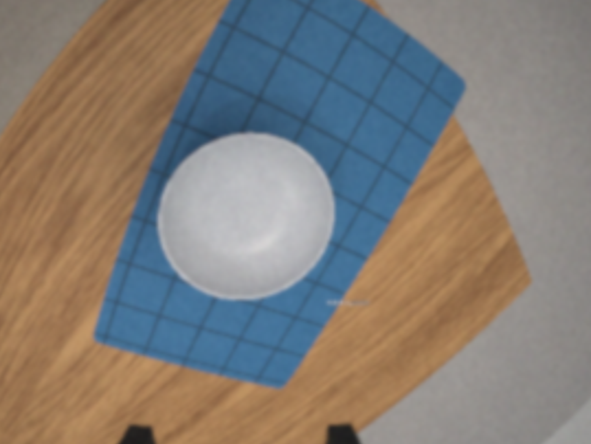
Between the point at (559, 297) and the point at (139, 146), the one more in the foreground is the point at (139, 146).
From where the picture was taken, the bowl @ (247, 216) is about 45.0 centimeters away.
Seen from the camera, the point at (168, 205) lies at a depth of 39.0 centimeters.
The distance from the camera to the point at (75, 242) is 40.6 centimeters.
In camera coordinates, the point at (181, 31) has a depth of 36.1 centimeters.
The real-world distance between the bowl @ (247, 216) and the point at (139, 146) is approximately 14.6 centimeters.
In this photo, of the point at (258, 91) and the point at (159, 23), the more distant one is the point at (258, 91).
